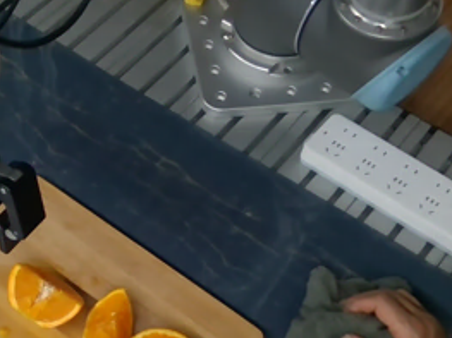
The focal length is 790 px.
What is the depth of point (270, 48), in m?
0.98
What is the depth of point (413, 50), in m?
0.84
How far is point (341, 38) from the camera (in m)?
0.86
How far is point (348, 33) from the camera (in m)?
0.85
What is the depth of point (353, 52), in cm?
86.4
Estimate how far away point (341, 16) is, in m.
0.85
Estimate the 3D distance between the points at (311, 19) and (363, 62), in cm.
8.2
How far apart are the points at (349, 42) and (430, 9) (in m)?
0.09
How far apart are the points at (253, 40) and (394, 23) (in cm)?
20.8
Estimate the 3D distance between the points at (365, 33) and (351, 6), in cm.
3.2
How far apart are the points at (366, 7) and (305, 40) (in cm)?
10.8
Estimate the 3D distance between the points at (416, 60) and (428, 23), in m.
0.04
